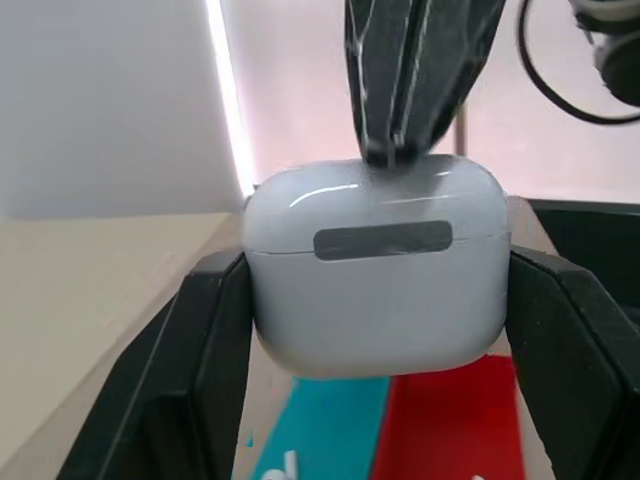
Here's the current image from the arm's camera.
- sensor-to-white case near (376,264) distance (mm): 88
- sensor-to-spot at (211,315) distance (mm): 74
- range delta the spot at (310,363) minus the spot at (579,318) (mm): 26
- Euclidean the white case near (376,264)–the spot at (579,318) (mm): 34
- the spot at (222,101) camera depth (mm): 1014
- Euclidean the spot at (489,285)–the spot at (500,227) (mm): 11
